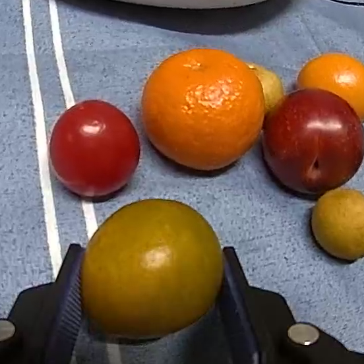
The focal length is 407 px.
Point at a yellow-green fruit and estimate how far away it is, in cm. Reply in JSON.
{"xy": [151, 265], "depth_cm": 9.5}
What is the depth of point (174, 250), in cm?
9.6
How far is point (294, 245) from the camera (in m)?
0.14
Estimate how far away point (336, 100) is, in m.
0.14
